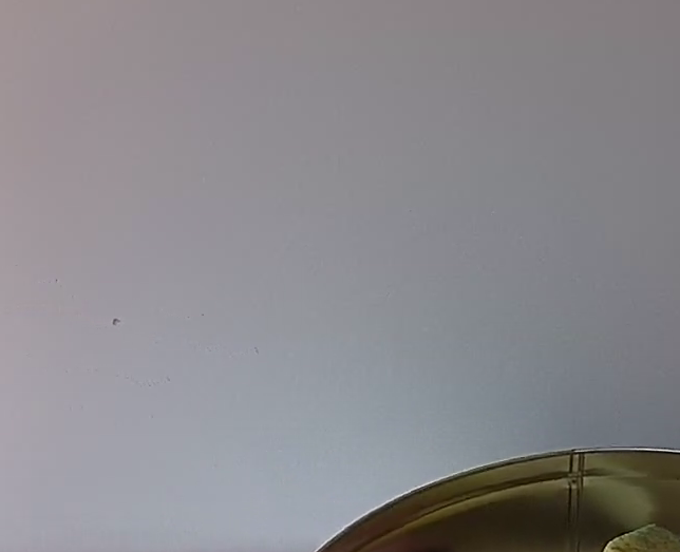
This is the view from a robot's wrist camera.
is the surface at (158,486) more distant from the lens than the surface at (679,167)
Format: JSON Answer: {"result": true}
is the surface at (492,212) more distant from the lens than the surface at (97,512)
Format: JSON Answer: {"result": false}
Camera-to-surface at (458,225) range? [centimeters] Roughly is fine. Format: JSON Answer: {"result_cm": 27}
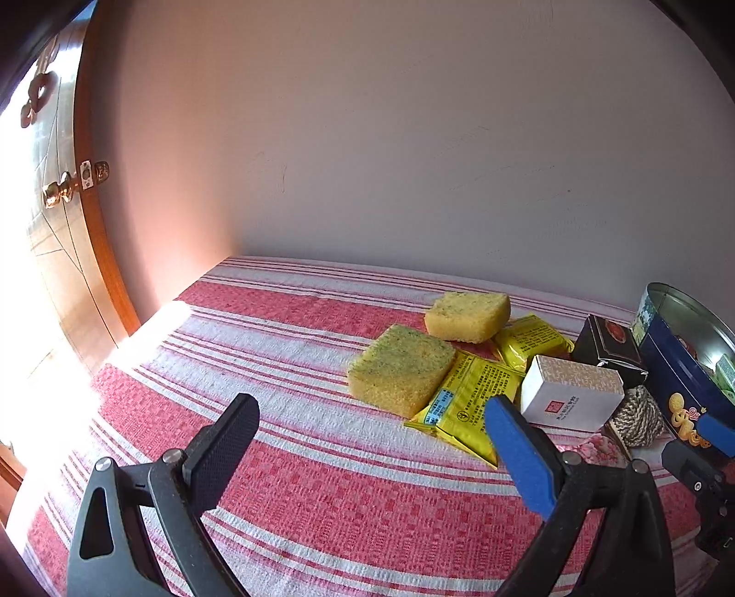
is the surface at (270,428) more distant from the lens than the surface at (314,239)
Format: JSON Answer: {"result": false}
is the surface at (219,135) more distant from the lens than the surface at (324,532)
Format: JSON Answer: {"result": true}
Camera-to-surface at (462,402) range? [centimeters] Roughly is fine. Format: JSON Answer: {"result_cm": 16}
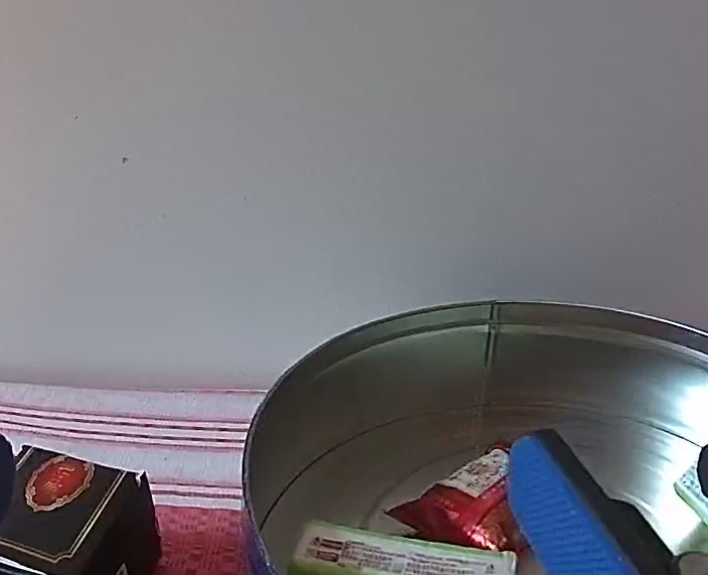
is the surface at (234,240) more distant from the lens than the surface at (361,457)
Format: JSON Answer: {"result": true}
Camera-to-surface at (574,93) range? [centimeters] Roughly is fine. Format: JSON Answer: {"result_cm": 32}
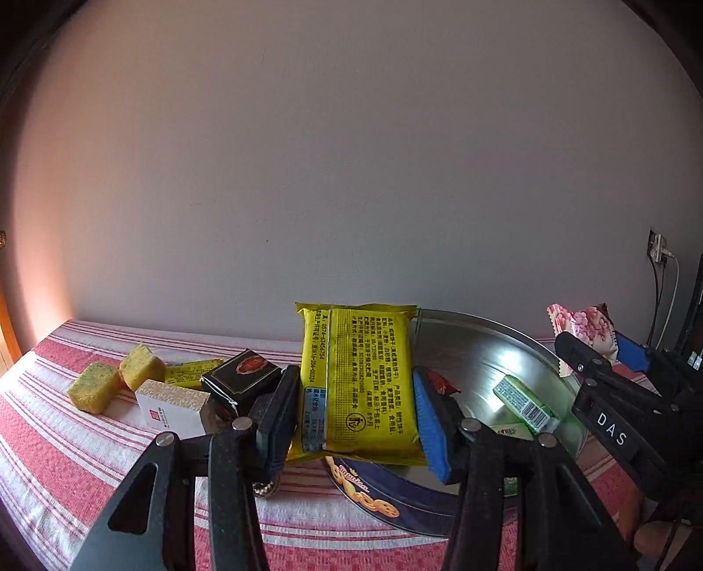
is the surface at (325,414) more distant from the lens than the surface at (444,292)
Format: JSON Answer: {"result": false}
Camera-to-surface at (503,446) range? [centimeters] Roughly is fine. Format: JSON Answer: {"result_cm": 7}
